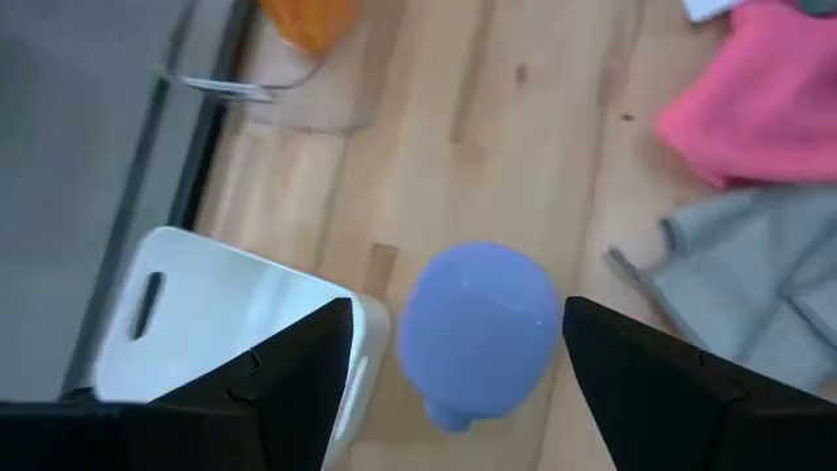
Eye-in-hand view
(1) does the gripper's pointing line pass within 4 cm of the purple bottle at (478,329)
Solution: yes
